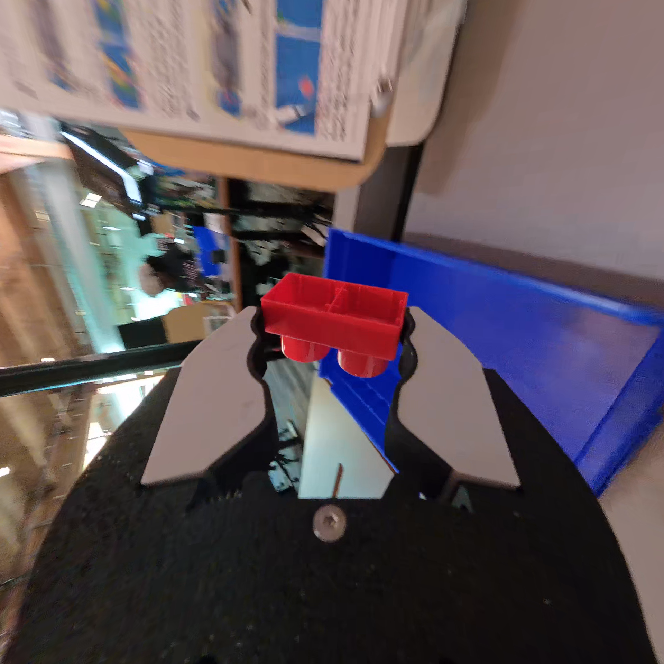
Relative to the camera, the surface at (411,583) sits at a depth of 4.2 centimeters.
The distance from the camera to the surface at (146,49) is 21.2 centimeters.
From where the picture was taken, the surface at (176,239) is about 307.6 centimeters away.
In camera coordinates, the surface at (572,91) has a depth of 20.0 centimeters.
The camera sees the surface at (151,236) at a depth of 392.2 centimeters.
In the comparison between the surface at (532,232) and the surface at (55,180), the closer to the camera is the surface at (532,232).
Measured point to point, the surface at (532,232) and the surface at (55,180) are 674.5 centimeters apart.
